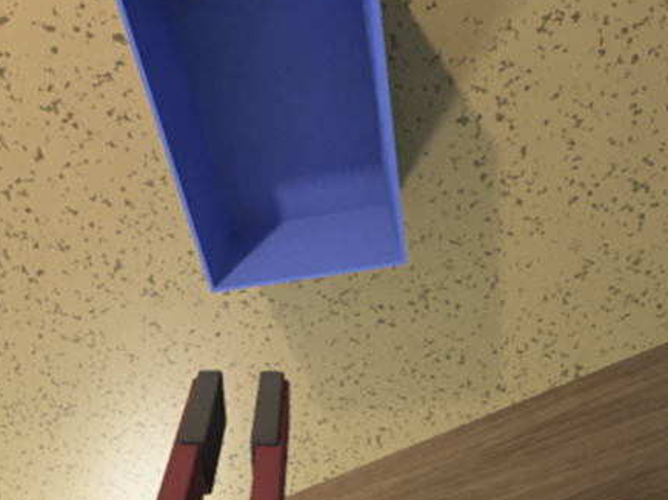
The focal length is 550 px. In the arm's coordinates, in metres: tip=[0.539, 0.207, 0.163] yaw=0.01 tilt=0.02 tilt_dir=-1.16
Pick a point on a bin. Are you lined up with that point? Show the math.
Bin: at (271, 122)
Where the gripper would land: (291, 110)
Offset right in the picture ~ -0.013 m
Offset up in the picture ~ -0.007 m
Picture right, in the arm's axes = (cos(yaw), sin(yaw)) = (cos(0.01), sin(0.01)) = (1.000, 0.010)
Picture up, in the arm's axes = (-sin(yaw), cos(yaw)) = (-0.010, 1.000)
Move = offset right * picture right + offset up * picture up = -0.013 * (1.000, 0.010) + (-0.007) * (-0.010, 1.000) = (-0.013, -0.007) m
New position = tip + move = (0.539, 0.207) + (-0.013, -0.007) = (0.526, 0.200) m
Length of the move = sqrt((-0.013)**2 + (-0.007)**2) = 0.015 m
Lined up (within 0.02 m)? 0.015 < 0.02, so yes
